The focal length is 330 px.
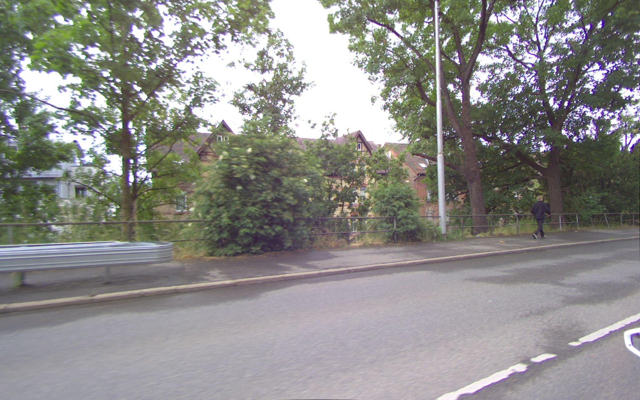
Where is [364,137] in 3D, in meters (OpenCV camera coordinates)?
(5.00, -7.44, 39.30)

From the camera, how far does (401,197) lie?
12.0 meters

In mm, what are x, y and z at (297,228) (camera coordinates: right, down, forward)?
(-690, 689, 9037)

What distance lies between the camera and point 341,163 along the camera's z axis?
21108mm

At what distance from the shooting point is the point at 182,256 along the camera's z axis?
7871 millimetres

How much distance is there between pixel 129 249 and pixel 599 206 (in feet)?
86.0

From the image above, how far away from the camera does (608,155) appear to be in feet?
63.3

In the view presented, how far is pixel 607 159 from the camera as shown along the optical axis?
21027 mm

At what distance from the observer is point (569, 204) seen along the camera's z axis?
62.9 ft

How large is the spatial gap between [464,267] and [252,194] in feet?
18.0

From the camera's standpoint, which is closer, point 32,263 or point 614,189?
point 32,263

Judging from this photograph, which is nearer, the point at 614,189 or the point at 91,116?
the point at 91,116

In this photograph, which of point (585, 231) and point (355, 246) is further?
point (585, 231)

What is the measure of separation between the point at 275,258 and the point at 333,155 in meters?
15.7

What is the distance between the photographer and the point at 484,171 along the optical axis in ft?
74.7

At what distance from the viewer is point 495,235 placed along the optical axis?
13.1 m

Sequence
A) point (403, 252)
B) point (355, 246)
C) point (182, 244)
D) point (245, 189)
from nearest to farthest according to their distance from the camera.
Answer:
point (182, 244) → point (245, 189) → point (403, 252) → point (355, 246)

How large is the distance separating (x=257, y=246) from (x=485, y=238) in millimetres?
8635

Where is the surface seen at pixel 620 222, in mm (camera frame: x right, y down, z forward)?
(19419, 1249, 21372)

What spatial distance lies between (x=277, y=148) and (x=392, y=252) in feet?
13.9

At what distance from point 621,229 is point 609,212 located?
31.8ft

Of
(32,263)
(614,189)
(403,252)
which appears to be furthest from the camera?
(614,189)

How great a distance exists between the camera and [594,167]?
67.9ft
